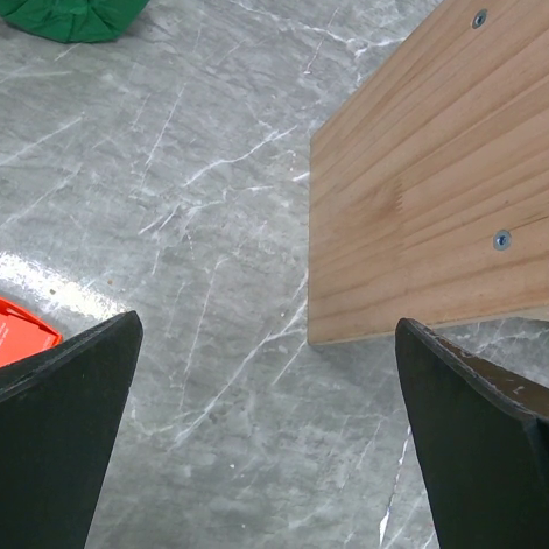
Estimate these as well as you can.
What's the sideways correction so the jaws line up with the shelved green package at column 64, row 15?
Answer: 16.3 cm left.
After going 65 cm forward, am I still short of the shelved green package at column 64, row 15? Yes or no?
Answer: No.
